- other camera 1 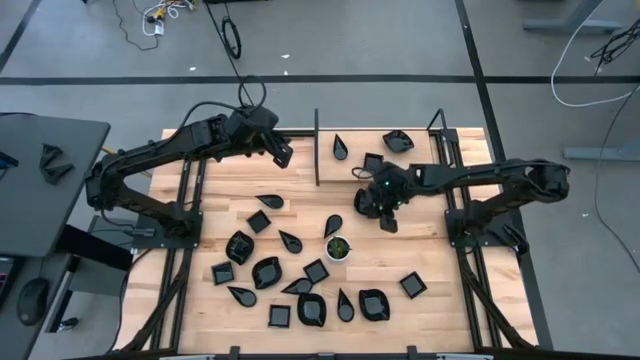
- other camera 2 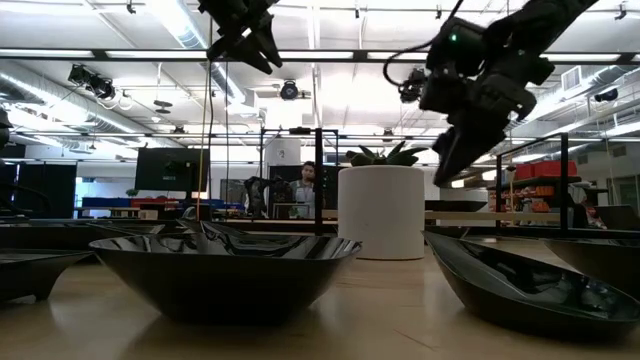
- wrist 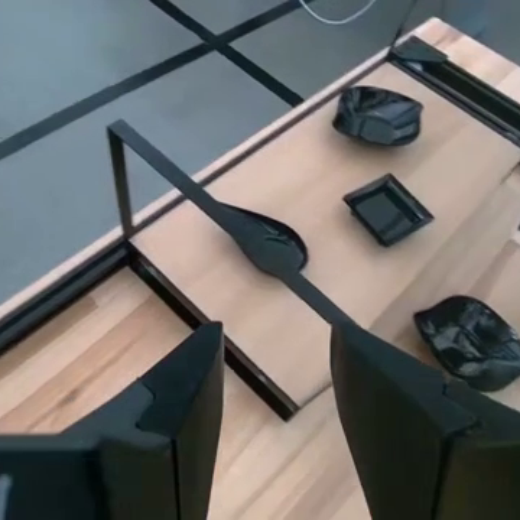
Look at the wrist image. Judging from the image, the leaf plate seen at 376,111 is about 8.6 centimetres long.
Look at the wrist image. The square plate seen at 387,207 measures 6.0 centimetres across.
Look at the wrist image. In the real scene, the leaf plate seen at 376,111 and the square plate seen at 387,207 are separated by 10.4 centimetres, point to point.
